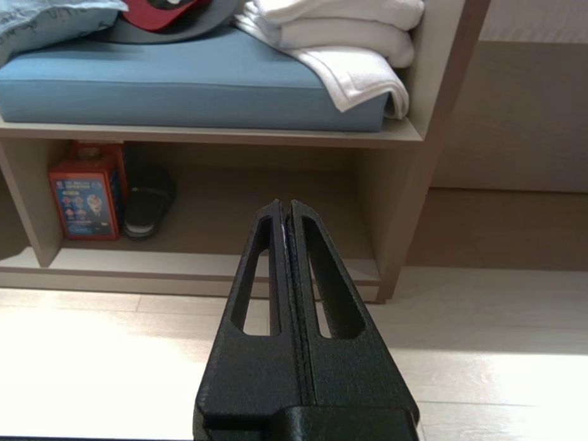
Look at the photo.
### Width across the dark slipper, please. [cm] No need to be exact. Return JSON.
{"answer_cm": 11}

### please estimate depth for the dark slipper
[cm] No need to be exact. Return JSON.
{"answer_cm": 111}

